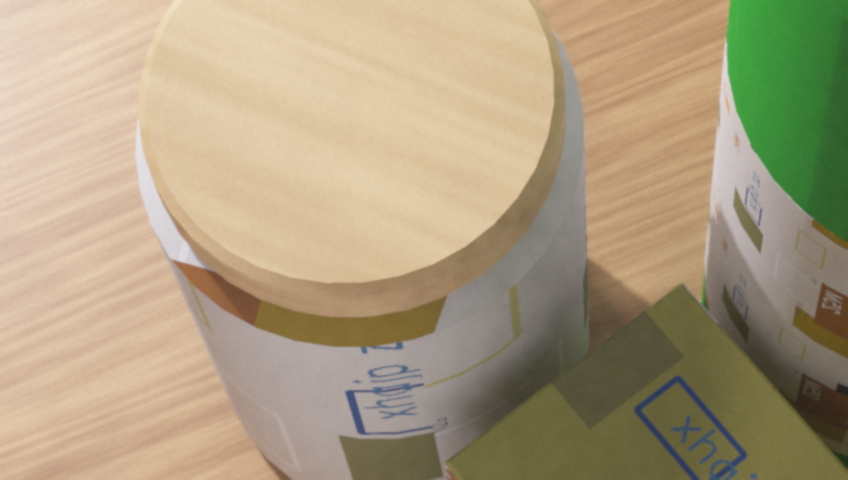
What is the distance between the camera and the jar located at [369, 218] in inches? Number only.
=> 18.8
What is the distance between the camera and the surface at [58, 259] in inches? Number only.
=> 24.9
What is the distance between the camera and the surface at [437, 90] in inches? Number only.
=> 19.1
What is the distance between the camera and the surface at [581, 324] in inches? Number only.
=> 22.5
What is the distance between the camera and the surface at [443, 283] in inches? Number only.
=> 18.8
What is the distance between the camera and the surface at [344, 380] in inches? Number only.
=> 20.0
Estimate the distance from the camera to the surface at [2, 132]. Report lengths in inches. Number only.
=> 25.4
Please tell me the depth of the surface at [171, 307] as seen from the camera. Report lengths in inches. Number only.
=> 24.6
